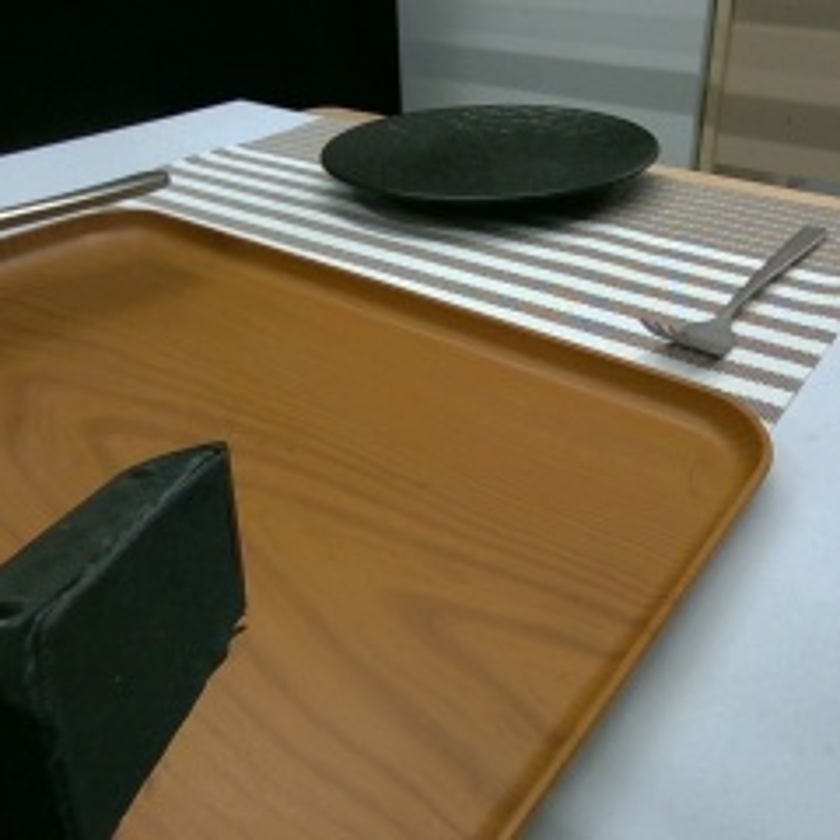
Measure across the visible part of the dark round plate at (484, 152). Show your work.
Real span: about 20.3 cm
Edge pixels: (323, 155), (656, 155)
Span in pixels = 656 - 323 = 333 px
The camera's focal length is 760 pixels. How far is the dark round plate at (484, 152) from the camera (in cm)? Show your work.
Distance = focal length * real span / span in pixels = 760 * 20.3 / 333 = 46.3 cm
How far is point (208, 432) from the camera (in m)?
0.255
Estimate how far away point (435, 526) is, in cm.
21.8
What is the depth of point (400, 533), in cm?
21.5
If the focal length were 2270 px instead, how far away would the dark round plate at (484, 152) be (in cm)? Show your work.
Distance = focal length * real span / span in pixels = 2270 * 20.3 / 333 = 138.4 cm
